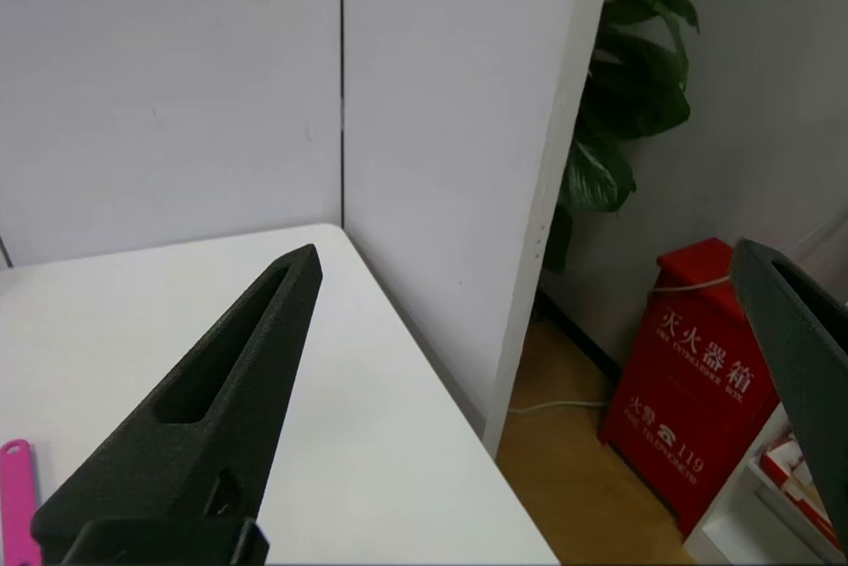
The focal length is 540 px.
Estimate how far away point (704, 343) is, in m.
1.096
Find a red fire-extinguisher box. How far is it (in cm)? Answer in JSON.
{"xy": [694, 391], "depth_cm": 114.7}
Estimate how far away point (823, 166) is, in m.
0.989
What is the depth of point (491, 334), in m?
0.551
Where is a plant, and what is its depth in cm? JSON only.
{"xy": [629, 104], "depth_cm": 83.7}
